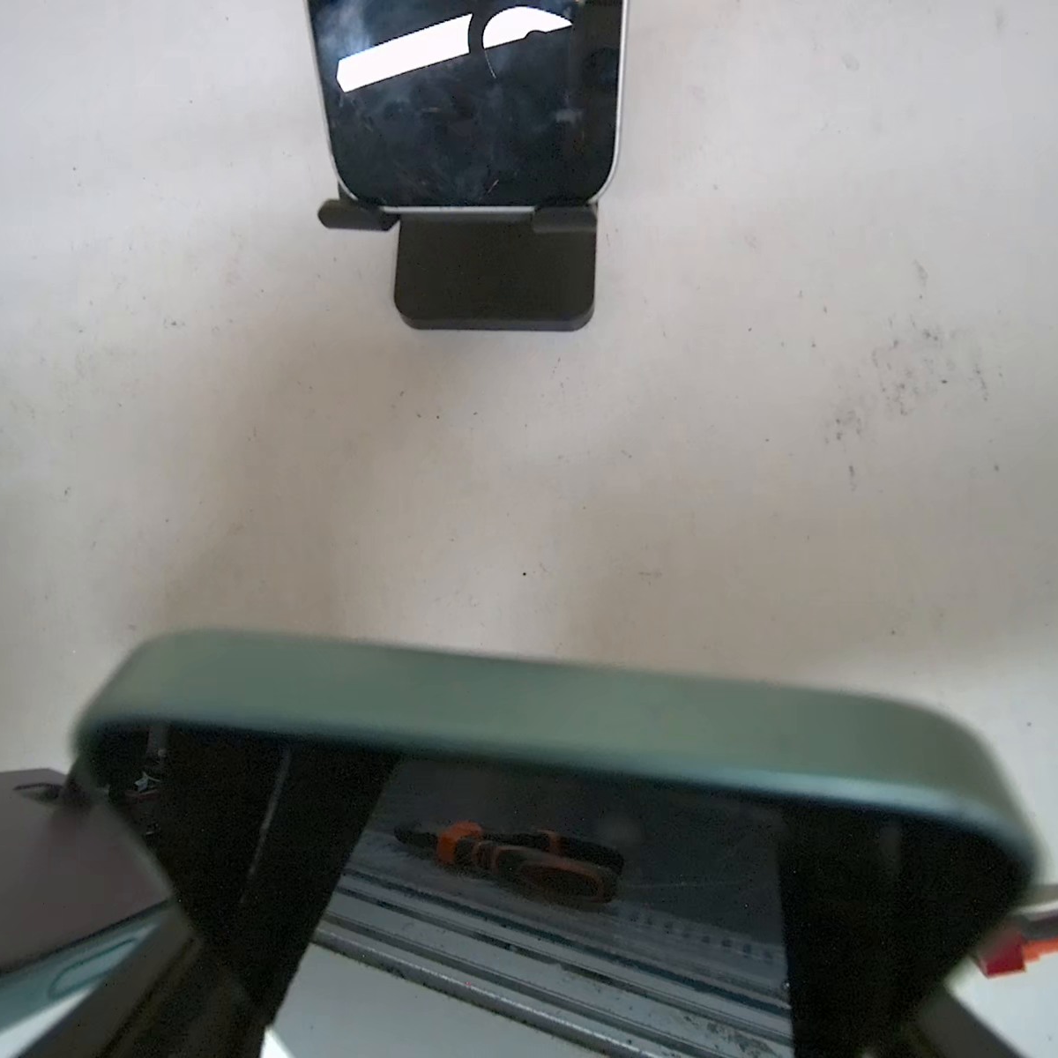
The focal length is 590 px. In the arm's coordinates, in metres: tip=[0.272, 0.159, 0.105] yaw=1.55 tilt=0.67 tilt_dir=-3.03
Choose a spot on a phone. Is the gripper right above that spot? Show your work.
Phone: pixel (473, 93)
Spot straight below the gripper: (548, 751)
Offset right in the picture: about -0.013 m
Offset up in the picture: about 0.153 m
Picture right, in the arm's axes = (cos(yaw), sin(yaw)) = (cos(1.55), sin(1.55)) = (0.021, 1.000)
Picture up, in the arm's axes = (-sin(yaw), cos(yaw)) = (-1.000, 0.021)
Move = offset right * picture right + offset up * picture up = -0.013 * (0.021, 1.000) + 0.153 * (-1.000, 0.021) = (-0.153, -0.010) m
Goal = tip + move = (0.272, 0.159) + (-0.153, -0.010) = (0.119, 0.149) m
Length of the move = sqrt((-0.153)^2 + (-0.010)^2) = 0.153 m
Lined up (within 0.02 m)? 0.153 >= 0.02, so no
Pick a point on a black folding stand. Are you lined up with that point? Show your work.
Black folding stand: pixel (490, 270)
Spot straight below the gripper: (548, 751)
Offset right in the picture: about -0.019 m
Offset up in the picture: about 0.156 m
Picture right, in the arm's axes = (cos(yaw), sin(yaw)) = (cos(1.55), sin(1.55)) = (0.021, 1.000)
Picture up, in the arm's axes = (-sin(yaw), cos(yaw)) = (-1.000, 0.021)
Move = offset right * picture right + offset up * picture up = -0.019 * (0.021, 1.000) + 0.156 * (-1.000, 0.021) = (-0.156, -0.016) m
Goal = tip + move = (0.272, 0.159) + (-0.156, -0.016) = (0.116, 0.143) m
Length of the move = sqrt((-0.156)^2 + (-0.016)^2) = 0.157 m
Lined up (within 0.02 m)? 0.157 >= 0.02, so no
